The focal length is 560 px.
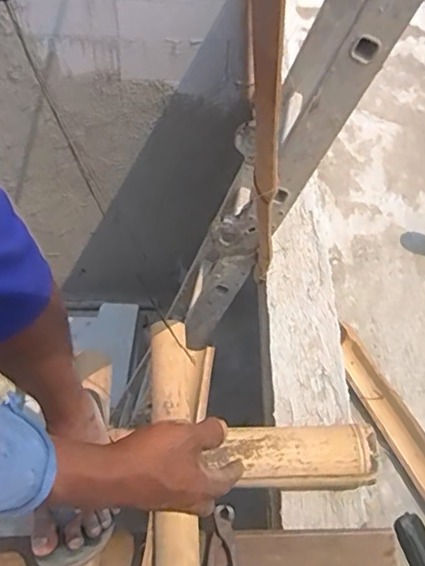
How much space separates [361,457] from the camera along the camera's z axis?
792mm

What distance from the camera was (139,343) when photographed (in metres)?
2.742

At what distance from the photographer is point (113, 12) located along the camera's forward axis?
2241 millimetres

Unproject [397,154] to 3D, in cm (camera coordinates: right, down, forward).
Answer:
(48.6, -33.8, 145.0)

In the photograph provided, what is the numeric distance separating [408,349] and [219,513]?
52.8cm

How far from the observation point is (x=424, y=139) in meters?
1.493

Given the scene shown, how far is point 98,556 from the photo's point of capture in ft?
2.301

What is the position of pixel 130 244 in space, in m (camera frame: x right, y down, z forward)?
(-0.405, -0.193, 2.796)

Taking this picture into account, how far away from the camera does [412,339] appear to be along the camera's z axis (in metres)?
1.081

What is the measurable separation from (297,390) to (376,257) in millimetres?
421

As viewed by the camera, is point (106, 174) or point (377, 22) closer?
point (377, 22)

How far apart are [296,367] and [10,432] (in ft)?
2.249

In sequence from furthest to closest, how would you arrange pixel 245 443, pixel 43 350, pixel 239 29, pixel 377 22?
1. pixel 239 29
2. pixel 245 443
3. pixel 377 22
4. pixel 43 350

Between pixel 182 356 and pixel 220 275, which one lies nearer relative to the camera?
pixel 182 356

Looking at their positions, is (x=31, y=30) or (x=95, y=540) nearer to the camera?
(x=95, y=540)

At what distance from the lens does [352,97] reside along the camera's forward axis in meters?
0.752

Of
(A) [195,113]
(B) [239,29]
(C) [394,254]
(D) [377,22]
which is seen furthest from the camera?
(A) [195,113]

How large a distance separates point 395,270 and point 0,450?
1.018 metres

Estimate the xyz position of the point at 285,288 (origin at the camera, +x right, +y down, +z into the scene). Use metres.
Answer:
(0.143, 0.011, 1.080)

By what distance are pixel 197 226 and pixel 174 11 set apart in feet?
3.071

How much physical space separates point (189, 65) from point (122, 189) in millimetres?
669

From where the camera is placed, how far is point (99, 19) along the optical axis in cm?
226.0

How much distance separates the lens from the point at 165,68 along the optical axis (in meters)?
2.407
